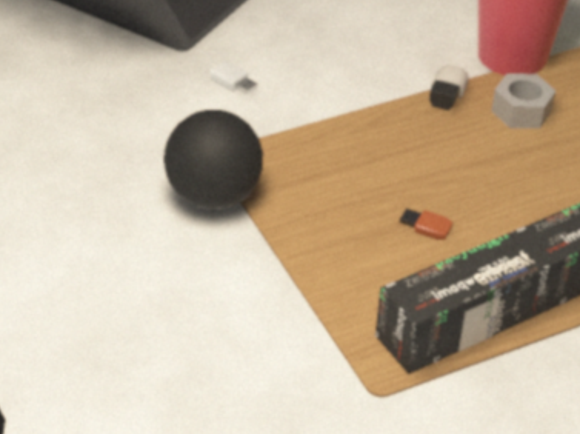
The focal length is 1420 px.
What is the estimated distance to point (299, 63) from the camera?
108.6 centimetres

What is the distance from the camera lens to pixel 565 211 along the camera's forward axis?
35.52 inches

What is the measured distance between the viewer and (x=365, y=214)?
959 mm

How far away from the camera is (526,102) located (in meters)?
1.022

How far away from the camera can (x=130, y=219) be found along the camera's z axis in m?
0.952

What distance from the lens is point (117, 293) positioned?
0.901 metres

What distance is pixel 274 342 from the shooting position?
2.872 ft
